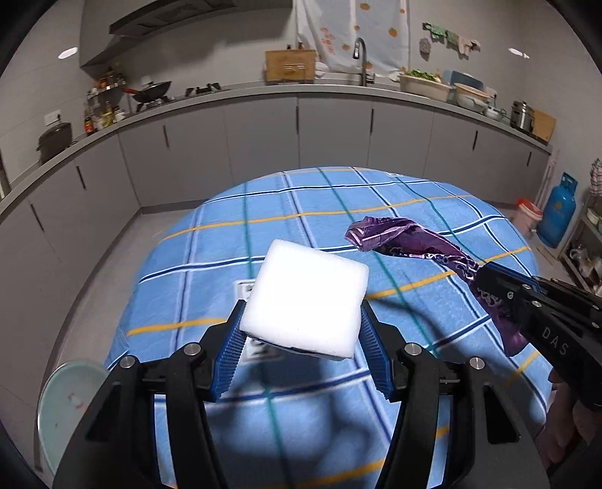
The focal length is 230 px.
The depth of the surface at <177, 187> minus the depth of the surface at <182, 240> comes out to 44 in.
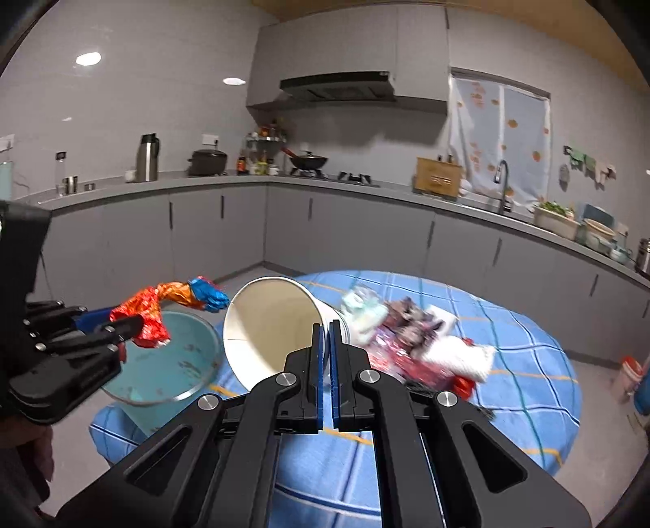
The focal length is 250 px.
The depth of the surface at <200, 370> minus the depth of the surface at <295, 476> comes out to 10 in.
